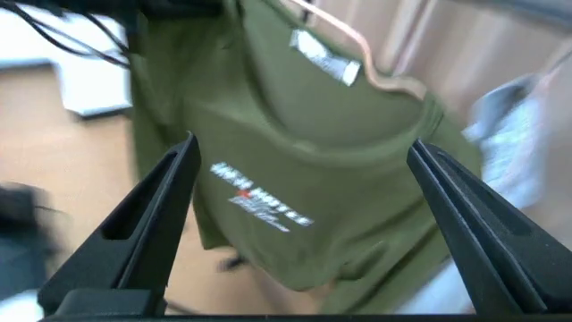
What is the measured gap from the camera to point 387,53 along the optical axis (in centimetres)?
60.2

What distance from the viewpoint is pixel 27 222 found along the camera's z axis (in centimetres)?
44.2
